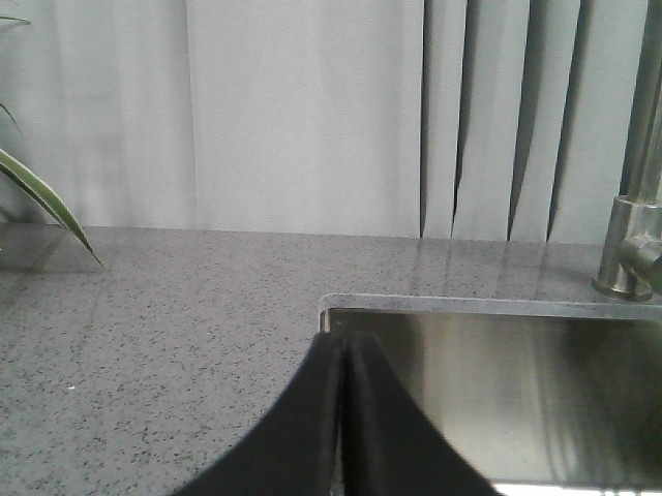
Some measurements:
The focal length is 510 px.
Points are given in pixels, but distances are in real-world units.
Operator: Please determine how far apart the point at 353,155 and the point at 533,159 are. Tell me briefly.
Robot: Roughly 8.0 in.
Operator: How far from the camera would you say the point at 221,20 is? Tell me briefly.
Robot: The point at 221,20 sits about 21.4 in away.
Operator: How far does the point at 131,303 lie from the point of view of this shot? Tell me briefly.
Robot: Its depth is about 16.6 in.
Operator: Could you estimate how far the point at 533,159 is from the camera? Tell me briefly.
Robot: Close to 22.8 in.
